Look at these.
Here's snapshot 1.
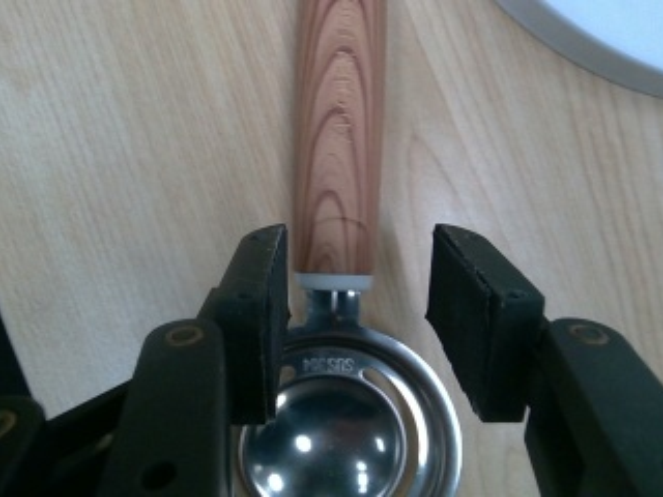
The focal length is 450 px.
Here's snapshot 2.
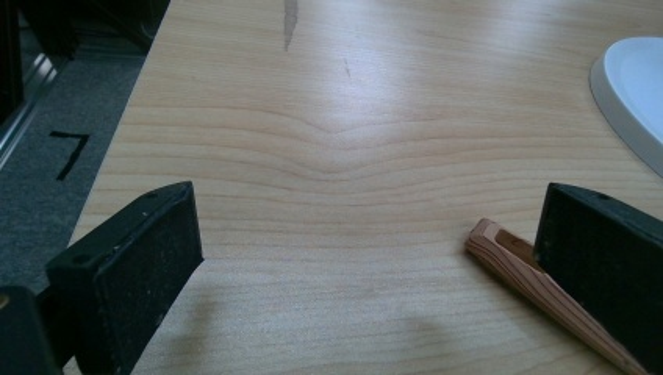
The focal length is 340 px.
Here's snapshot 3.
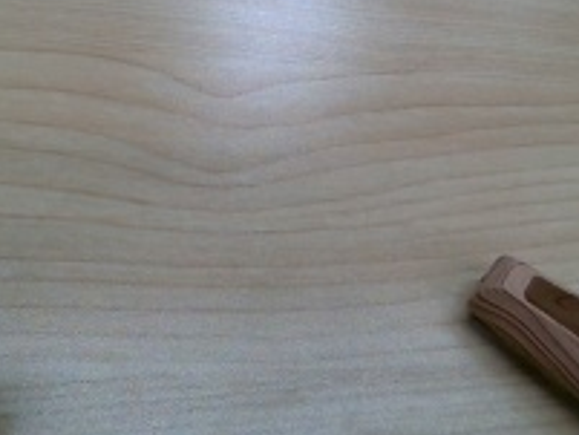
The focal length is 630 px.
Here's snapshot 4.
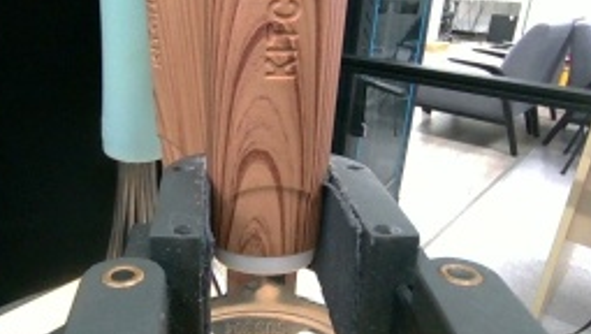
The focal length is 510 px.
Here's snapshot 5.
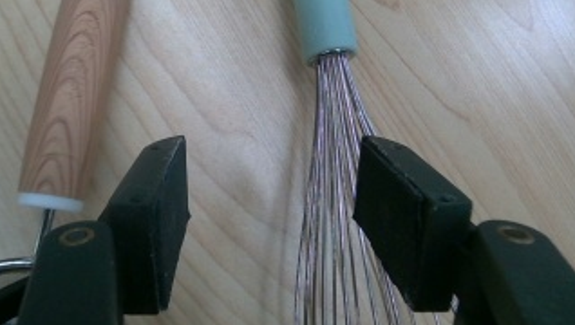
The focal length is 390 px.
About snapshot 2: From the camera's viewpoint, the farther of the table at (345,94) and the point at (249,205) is the table at (345,94).
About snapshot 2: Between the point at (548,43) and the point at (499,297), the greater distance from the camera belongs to the point at (548,43).
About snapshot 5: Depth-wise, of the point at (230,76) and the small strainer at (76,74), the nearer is the small strainer at (76,74).
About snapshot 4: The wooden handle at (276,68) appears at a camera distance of 87 mm.
